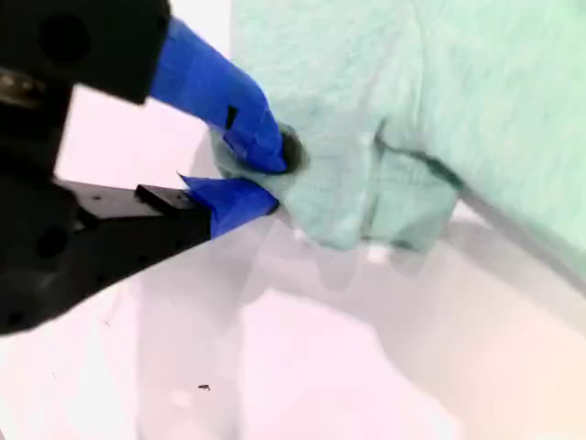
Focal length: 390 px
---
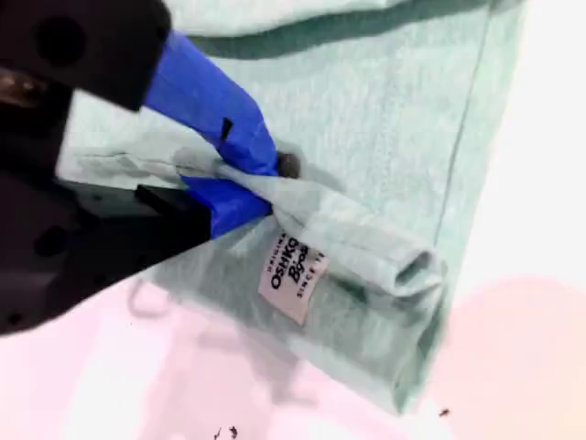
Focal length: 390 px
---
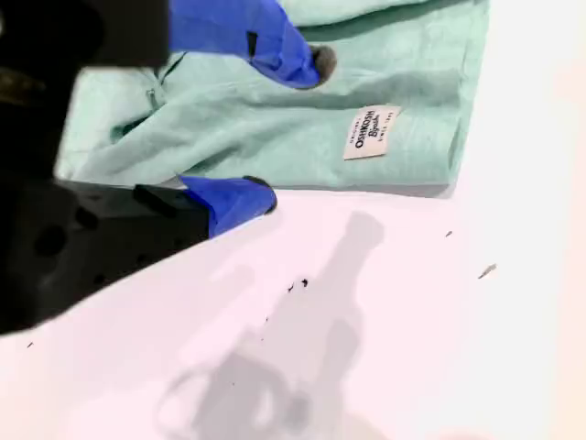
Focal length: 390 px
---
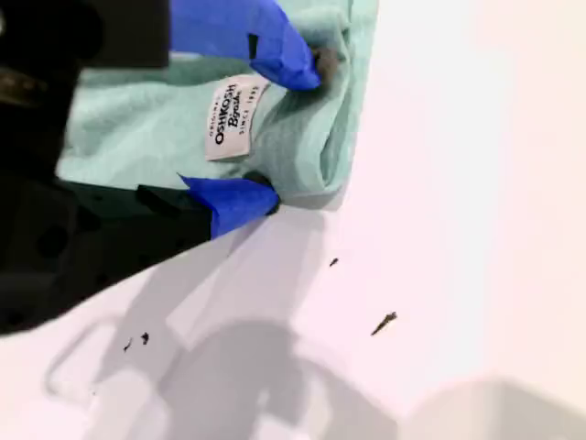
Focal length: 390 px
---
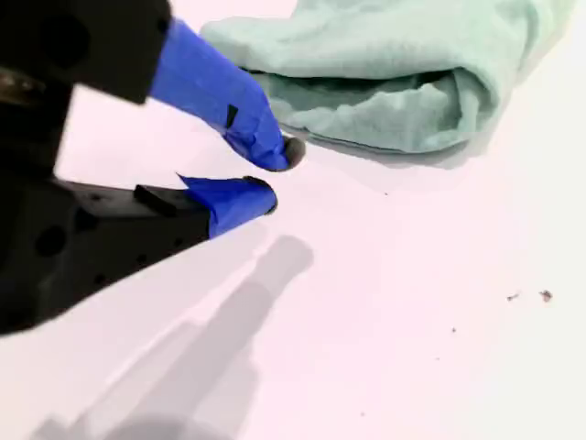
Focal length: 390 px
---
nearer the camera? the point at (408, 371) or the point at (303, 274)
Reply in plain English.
Checking the point at (408, 371) against the point at (303, 274), the one with less depth is the point at (408, 371).
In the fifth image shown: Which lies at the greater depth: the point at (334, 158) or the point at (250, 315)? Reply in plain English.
Of the point at (334, 158) and the point at (250, 315), the one sitting further away is the point at (334, 158).
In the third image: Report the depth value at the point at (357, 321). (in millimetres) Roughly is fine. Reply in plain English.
The range from the camera to the point at (357, 321) is 162 millimeters.
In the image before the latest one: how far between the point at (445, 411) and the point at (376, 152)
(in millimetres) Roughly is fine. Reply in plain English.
The distance separating the point at (445, 411) and the point at (376, 152) is roughly 75 millimeters.
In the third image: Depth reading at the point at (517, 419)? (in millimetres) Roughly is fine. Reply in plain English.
Relative to the camera, the point at (517, 419) sits at a depth of 130 millimeters.
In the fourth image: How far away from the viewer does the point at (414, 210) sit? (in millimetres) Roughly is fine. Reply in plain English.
From the lens, the point at (414, 210) is about 107 millimeters away.
